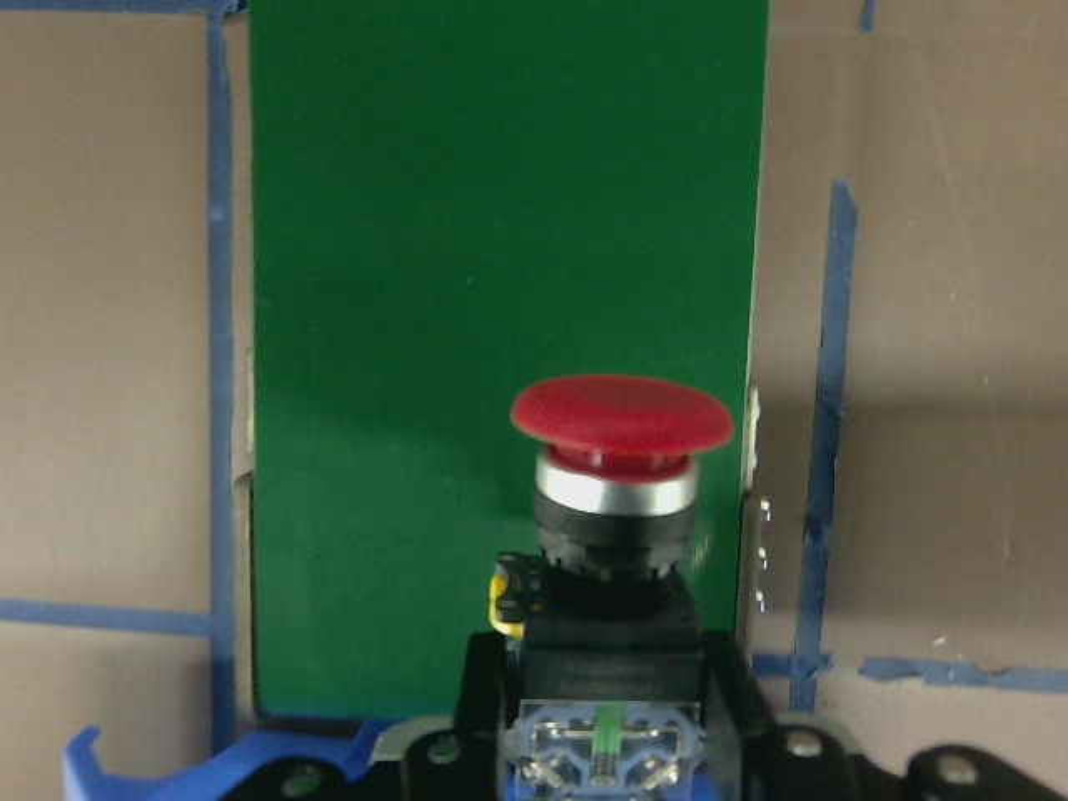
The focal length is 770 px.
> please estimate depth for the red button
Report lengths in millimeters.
It's 135 millimetres away.
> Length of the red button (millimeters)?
Best guess, 39 millimetres.
